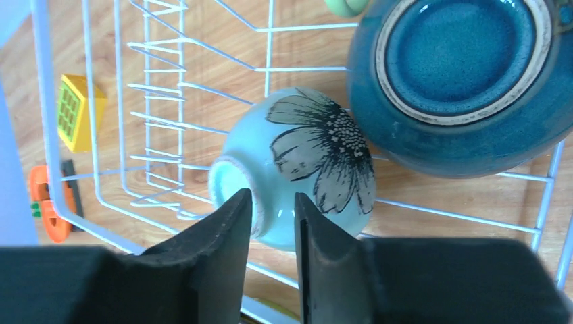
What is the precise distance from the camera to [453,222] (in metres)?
0.204

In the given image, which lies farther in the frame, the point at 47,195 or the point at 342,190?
the point at 47,195

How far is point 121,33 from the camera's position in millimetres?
379

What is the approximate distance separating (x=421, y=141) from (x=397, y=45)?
44mm

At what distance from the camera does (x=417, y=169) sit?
0.152 metres

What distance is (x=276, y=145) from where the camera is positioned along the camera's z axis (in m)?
0.160

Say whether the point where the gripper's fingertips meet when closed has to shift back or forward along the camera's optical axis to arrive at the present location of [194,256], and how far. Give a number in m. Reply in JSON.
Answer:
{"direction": "back", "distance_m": 0.080}

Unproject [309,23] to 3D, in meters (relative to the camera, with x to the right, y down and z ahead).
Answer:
(0.022, -0.114, 0.242)

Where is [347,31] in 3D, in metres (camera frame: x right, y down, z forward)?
(0.050, -0.101, 0.226)

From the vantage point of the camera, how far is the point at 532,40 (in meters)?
0.102

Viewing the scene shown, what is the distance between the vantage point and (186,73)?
32.6cm

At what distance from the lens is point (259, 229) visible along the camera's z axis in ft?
0.515

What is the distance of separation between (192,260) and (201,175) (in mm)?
278

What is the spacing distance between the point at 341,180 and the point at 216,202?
79mm

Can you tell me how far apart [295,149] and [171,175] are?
0.254m

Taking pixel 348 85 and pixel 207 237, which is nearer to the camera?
pixel 207 237

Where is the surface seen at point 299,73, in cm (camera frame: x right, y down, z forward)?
(1.3, -7.6, 25.3)

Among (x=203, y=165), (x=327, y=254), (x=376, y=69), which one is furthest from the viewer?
(x=203, y=165)

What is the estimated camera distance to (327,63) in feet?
0.782

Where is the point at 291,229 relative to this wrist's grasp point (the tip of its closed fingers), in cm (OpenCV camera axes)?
(1.0, 2.0, 0.9)

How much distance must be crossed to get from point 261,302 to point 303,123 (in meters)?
0.228

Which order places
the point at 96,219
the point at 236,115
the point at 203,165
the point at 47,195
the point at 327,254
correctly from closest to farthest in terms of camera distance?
the point at 327,254
the point at 236,115
the point at 203,165
the point at 96,219
the point at 47,195

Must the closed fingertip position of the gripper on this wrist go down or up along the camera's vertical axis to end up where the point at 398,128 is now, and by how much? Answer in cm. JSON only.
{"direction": "up", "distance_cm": 3.3}

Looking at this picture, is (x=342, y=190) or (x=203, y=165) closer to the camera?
(x=342, y=190)

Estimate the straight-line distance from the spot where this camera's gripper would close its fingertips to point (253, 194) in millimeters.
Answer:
12

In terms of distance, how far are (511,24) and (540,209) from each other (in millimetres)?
133

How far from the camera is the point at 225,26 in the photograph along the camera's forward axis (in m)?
0.289
